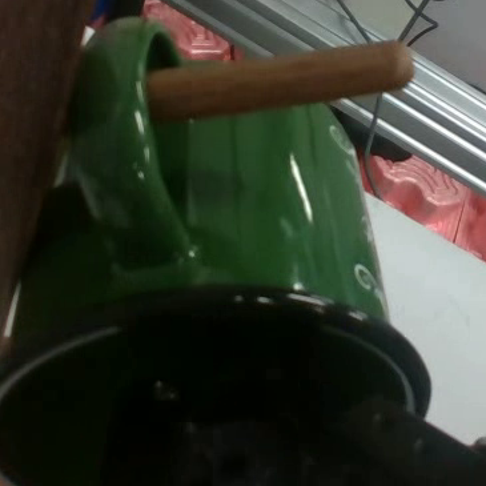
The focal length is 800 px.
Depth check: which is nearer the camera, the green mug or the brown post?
brown post
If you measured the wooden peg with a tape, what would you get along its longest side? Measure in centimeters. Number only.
4.6
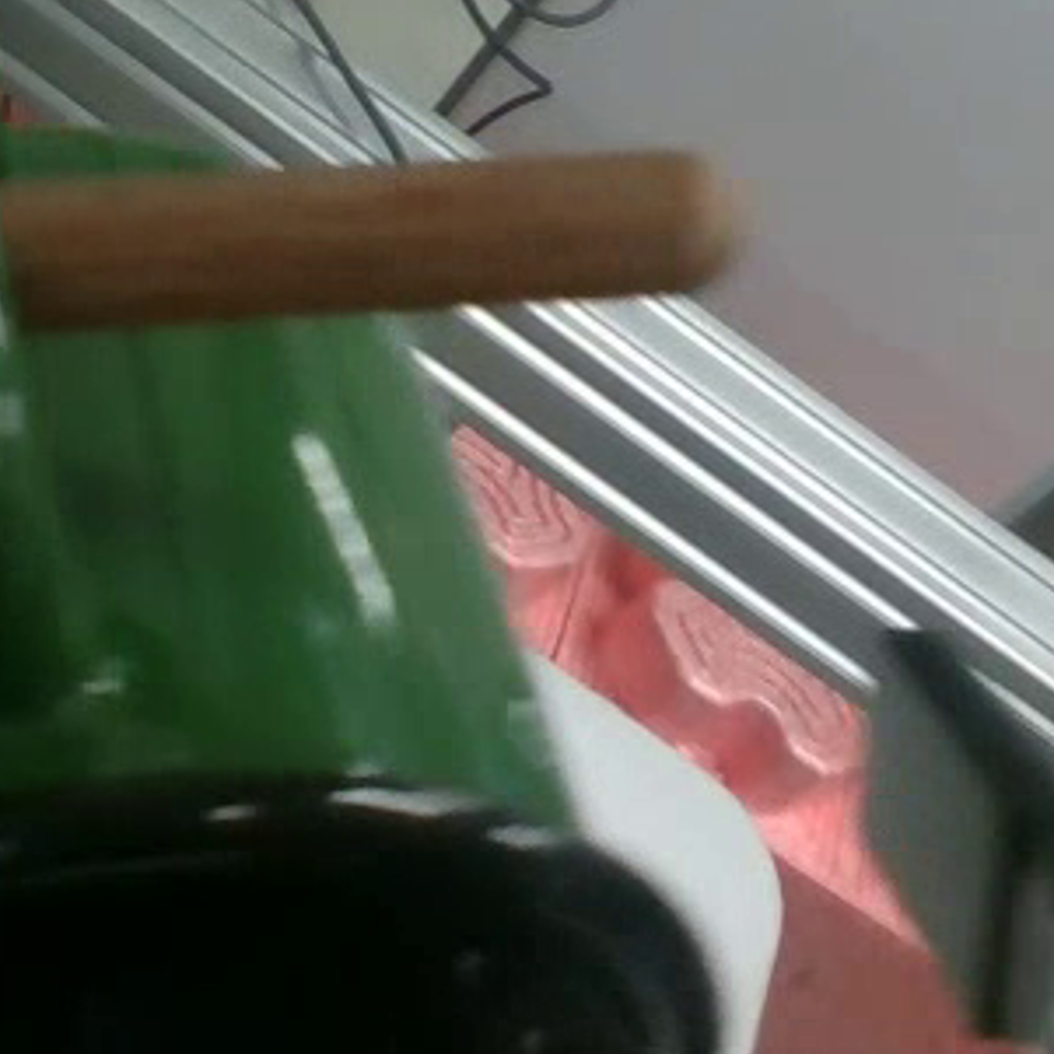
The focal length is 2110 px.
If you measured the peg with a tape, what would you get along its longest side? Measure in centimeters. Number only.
4.4
